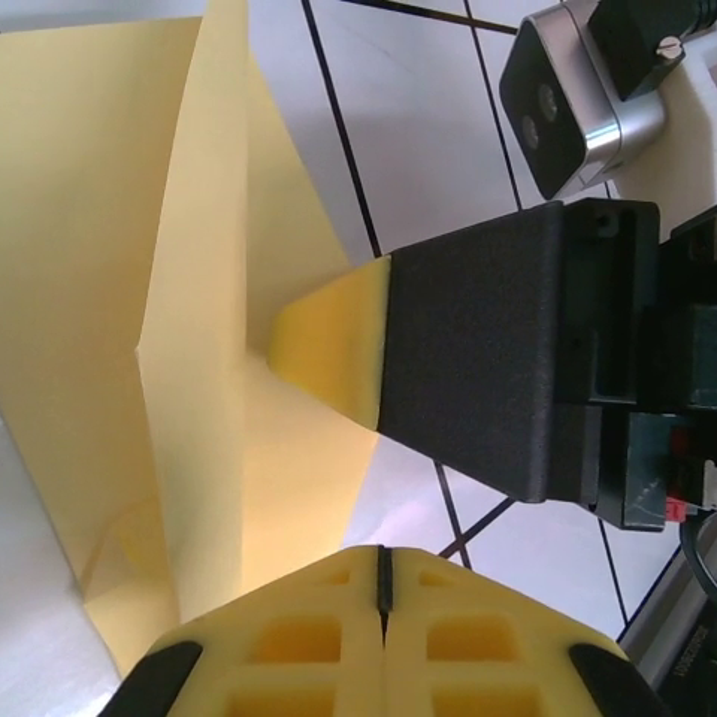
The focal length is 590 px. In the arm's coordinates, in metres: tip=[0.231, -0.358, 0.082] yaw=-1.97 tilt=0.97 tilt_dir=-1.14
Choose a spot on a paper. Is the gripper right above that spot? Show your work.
Paper: pixel (45, 160)
Going straight down, the gripper lands at: (176, 541)
Offset right in the picture ≈ -0.038 m
Offset up in the picture ≈ 0.086 m
Picture right, in the arm's axes = (cos(yaw), sin(yaw)) = (cos(-1.97), sin(-1.97)) = (-0.389, -0.921)
Picture up, in the arm's axes = (-sin(yaw), cos(yaw)) = (0.921, -0.389)
Move = offset right × picture right + offset up × picture up = -0.038 × (-0.389, -0.921) + 0.086 × (0.921, -0.389) = (0.094, 0.002) m
New position = tip + move = (0.231, -0.358) + (0.094, 0.002) = (0.325, -0.356) m
Distance to move = √(0.094² + 0.002²) = 0.094 m
Lined up (within 0.02 m)? 0.094 ≥ 0.02, so no
